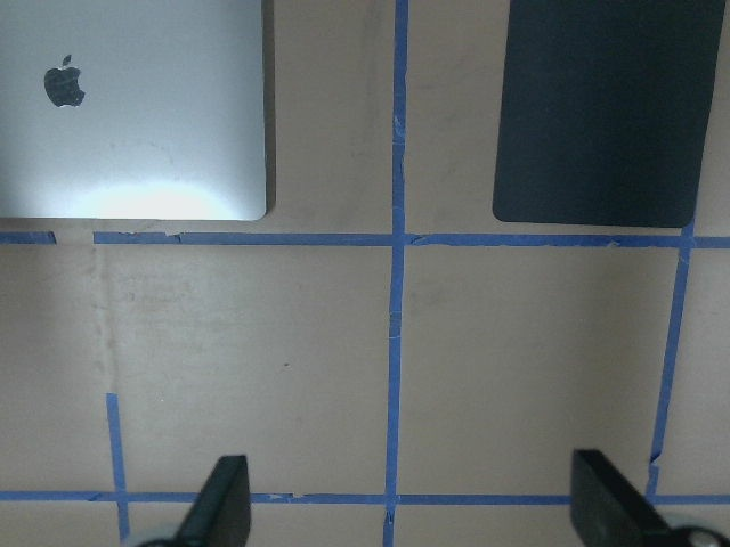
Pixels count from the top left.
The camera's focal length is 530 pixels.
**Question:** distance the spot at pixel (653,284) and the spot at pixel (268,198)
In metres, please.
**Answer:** 0.33 m.

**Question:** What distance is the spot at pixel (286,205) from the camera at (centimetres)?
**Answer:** 43 cm.

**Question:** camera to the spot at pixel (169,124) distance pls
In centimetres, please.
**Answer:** 41 cm.

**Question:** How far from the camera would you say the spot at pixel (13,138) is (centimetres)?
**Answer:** 41 cm.

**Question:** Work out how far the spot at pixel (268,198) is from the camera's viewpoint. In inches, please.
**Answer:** 17 in.

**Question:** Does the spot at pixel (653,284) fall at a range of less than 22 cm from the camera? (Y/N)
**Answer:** N.

